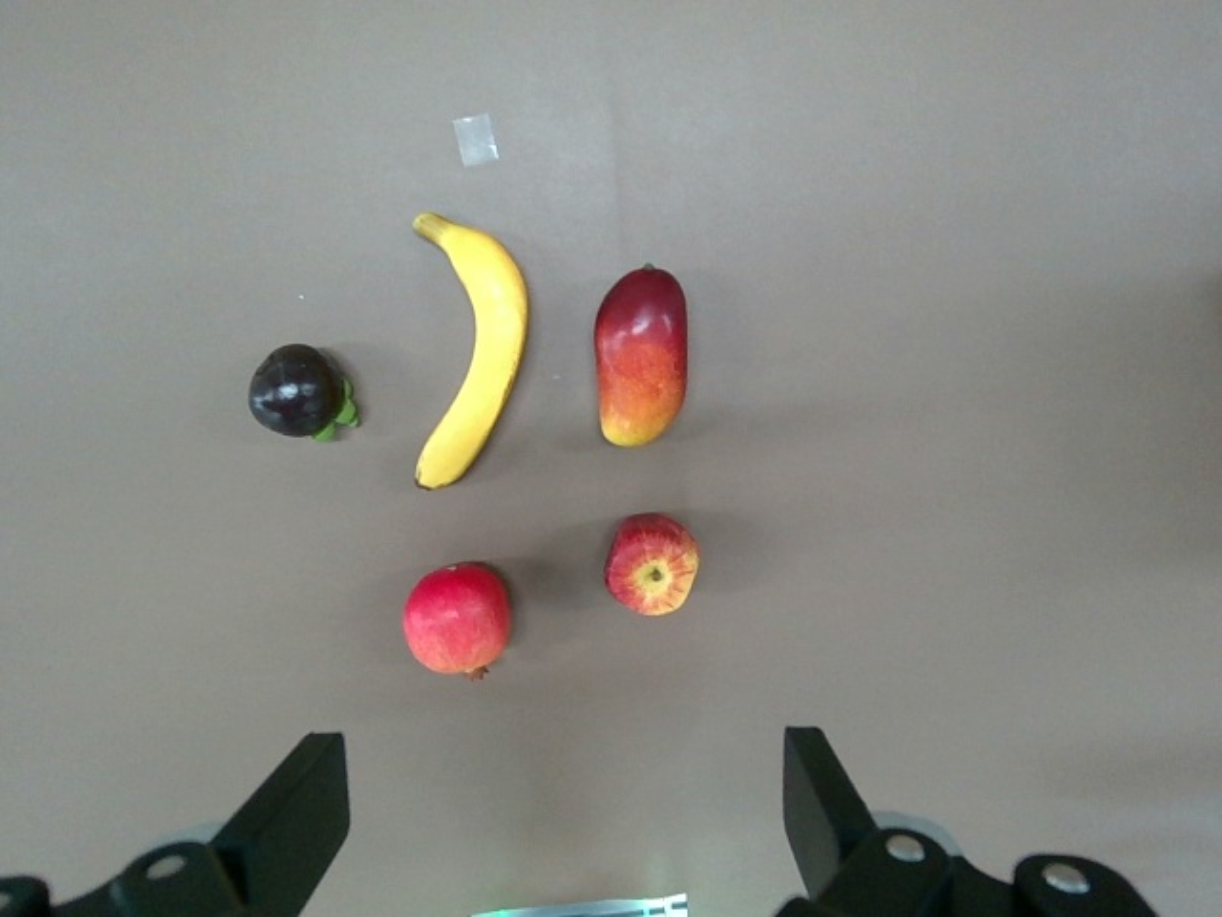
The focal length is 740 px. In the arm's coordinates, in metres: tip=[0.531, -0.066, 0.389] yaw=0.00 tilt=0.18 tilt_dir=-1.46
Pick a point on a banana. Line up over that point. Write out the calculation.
Banana: pixel (485, 268)
Going straight down, the gripper lands at: (591, 408)
Error right in the picture ≈ -0.067 m
Error up in the picture ≈ 0.101 m
Picture right, in the arm's axes = (cos(yaw), sin(yaw)) = (cos(0.00), sin(0.00)) = (1.000, 0.000)
Picture up, in the arm's axes = (-sin(yaw), cos(yaw)) = (0.000, 1.000)
Move = error right * picture right + error up * picture up = -0.067 * (1.000, 0.000) + 0.101 * (0.000, 1.000) = (-0.067, 0.101) m
Target = tip + move = (0.531, -0.066) + (-0.067, 0.101) = (0.464, 0.035) m
Distance to move = sqrt((-0.067)^2 + 0.101^2) = 0.121 m
Lined up before moving (within 0.02 m)? 0.121 >= 0.02, so no
